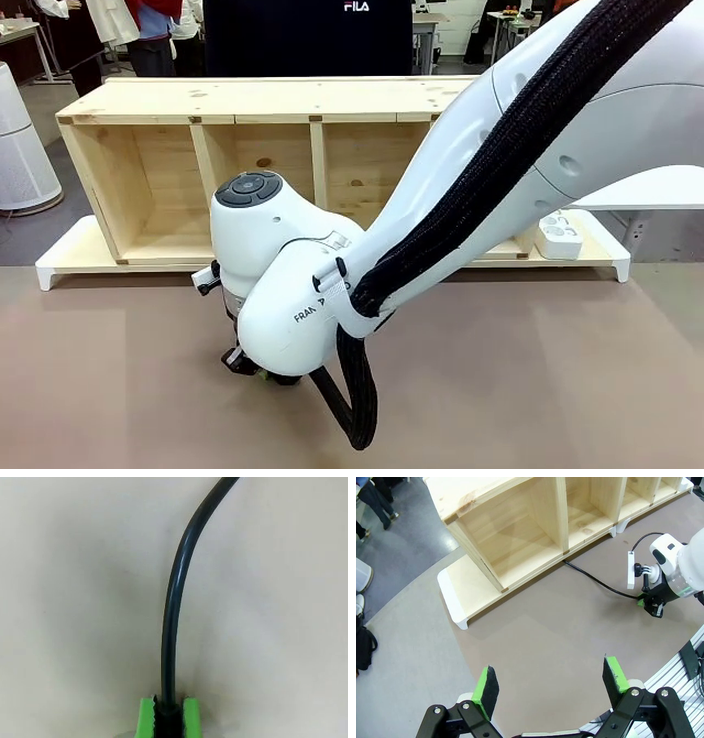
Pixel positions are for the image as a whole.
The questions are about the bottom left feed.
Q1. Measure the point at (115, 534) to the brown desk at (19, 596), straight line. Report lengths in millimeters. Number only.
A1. 62

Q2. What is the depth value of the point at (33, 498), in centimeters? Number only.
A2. 14.1

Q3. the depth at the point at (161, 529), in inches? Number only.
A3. 5.8

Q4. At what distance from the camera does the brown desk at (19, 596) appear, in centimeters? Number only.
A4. 14.5

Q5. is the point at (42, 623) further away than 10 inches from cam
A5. no

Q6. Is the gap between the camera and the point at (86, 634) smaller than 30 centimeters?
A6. yes

